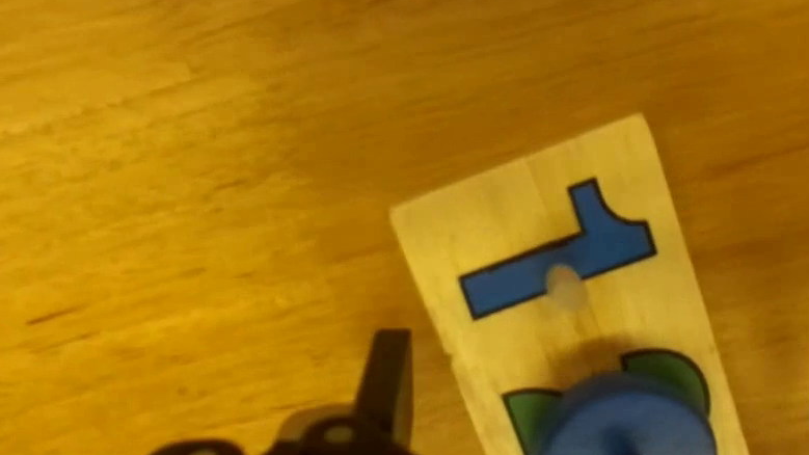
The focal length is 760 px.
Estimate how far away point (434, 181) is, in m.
0.157
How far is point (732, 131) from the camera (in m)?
0.157
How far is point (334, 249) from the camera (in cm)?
16.0
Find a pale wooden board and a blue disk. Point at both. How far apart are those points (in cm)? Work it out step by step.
Pale wooden board: at (539, 344), depth ≈ 16.3 cm
Blue disk: at (622, 417), depth ≈ 15.4 cm
Offset in the image plane ≈ 2.1 cm
Depth offset = 16.3 − 15.4 = 0.9 cm
Straight-line distance = √(offset in the image plane² + depth offset²) = √(2.1² + 0.9²) = 2.3 cm
